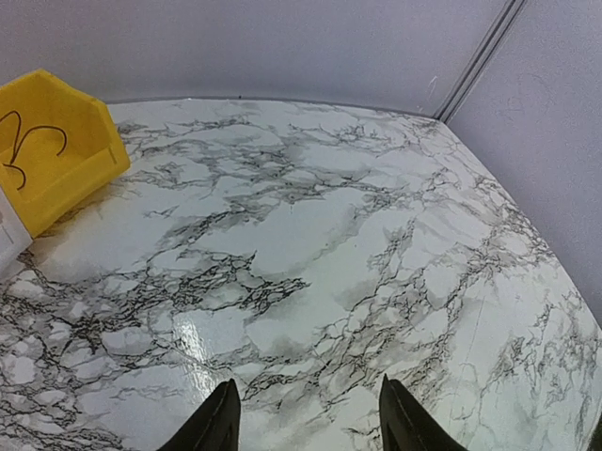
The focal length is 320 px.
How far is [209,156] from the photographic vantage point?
35.3 centimetres

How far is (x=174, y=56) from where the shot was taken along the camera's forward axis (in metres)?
0.38

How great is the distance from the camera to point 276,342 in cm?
24.3

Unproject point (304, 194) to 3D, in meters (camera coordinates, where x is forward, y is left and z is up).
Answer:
(0.366, 0.003, 0.044)

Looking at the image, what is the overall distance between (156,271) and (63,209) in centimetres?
10.0

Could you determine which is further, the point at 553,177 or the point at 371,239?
the point at 553,177

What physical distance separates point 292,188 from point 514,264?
14.75 inches

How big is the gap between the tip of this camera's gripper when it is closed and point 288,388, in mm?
146

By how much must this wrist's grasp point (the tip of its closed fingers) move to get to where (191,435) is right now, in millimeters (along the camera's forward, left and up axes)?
(-32, 28, 5)

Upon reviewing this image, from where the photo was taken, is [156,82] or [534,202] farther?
[534,202]

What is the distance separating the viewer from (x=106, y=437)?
6.02 inches

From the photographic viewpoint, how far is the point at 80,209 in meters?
0.25

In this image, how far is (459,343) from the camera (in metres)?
0.30

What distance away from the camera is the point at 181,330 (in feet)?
0.73

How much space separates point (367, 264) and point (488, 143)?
571 millimetres

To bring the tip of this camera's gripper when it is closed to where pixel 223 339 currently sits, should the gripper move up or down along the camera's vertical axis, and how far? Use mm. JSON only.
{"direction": "down", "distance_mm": 30}

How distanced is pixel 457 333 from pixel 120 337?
1.064ft

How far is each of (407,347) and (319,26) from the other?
47.0 centimetres

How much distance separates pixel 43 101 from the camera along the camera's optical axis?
0.830 ft

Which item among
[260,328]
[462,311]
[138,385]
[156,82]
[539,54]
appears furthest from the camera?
[539,54]

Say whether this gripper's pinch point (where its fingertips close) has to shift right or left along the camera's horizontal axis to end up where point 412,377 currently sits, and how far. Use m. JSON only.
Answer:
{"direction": "right", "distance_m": 0.096}

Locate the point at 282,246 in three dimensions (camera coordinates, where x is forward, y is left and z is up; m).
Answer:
(0.307, 0.023, -0.014)

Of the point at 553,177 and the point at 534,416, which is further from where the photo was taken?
the point at 553,177

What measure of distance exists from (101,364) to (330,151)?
37.9 cm

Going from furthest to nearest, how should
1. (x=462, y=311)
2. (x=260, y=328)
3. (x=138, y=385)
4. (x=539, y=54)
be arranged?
(x=539, y=54)
(x=462, y=311)
(x=260, y=328)
(x=138, y=385)

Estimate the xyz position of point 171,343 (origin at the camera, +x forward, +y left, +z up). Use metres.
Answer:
(0.214, 0.101, -0.083)

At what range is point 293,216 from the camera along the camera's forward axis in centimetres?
33.7
